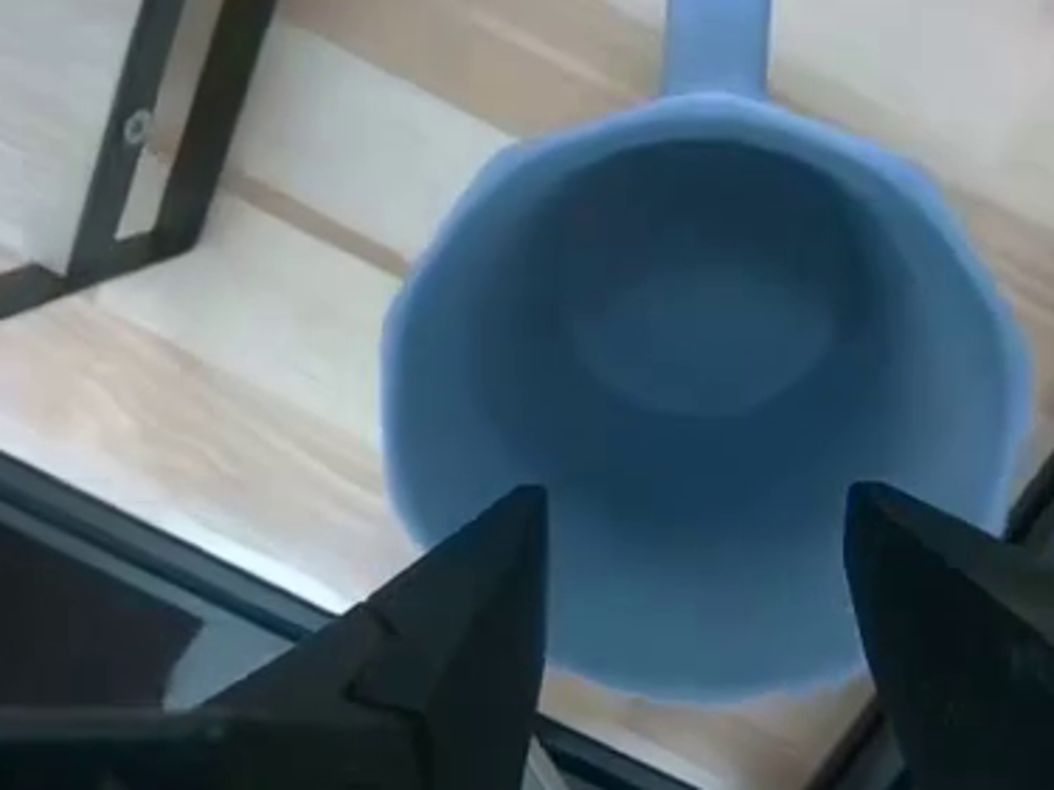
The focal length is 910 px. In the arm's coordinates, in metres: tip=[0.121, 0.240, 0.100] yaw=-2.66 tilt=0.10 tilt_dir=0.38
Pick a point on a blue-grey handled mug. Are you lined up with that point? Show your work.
Blue-grey handled mug: pixel (704, 338)
Spot straight below the gripper: (702, 297)
Offset right in the picture ≈ 0.001 m
Offset up in the picture ≈ -0.009 m
Picture right, in the arm's axes = (cos(yaw), sin(yaw)) = (cos(-2.66), sin(-2.66)) = (-0.886, -0.463)
Picture up, in the arm's axes = (-sin(yaw), cos(yaw)) = (0.463, -0.886)
Move = offset right × picture right + offset up × picture up = 0.001 × (-0.886, -0.463) + (-0.009) × (0.463, -0.886) = (-0.005, 0.008) m
Target = tip + move = (0.121, 0.240) + (-0.005, 0.008) = (0.116, 0.248) m
Distance to move = √((-0.005)² + 0.008²) = 0.009 m
Lined up (within 0.02 m)? 0.009 < 0.02, so yes
